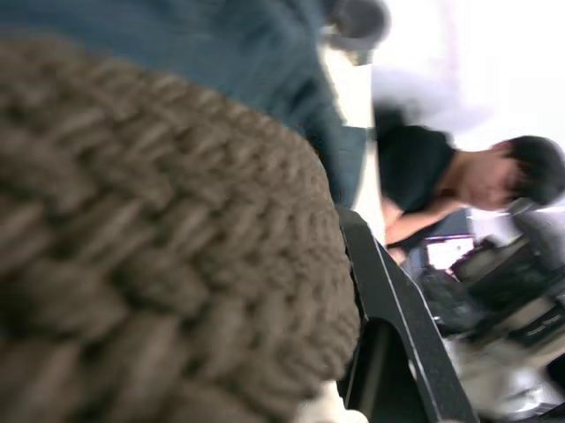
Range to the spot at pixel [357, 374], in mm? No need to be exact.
61 millimetres
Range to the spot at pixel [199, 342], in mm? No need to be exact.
34 millimetres
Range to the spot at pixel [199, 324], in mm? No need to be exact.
34 millimetres
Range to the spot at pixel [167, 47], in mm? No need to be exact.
213 millimetres
